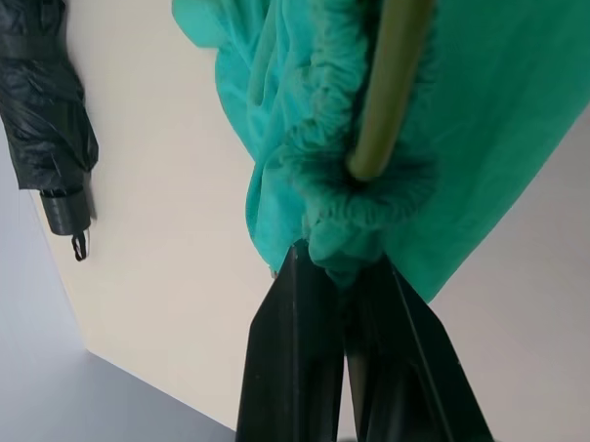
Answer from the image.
(1) Pixel (182, 189) is how far from the camera in centimeters? Roughly is fine. Write numbers in words.
Solution: Thirty-two centimetres.
(2) Which sits closer to the camera, pixel (261, 319) or pixel (181, 82), in this frame?
Solution: Pixel (261, 319).
(3) Pixel (76, 322) closer than pixel (401, 33)? True or false?
Solution: False.
(4) Which object has the greater depth, pixel (186, 86) or pixel (97, 241)?
Solution: Pixel (97, 241).
(5) How far apart, point to point, are pixel (182, 189) and pixel (261, 319) in centimeters? Roughly is fine. Write numbers in words.
Solution: Twenty-eight centimetres.
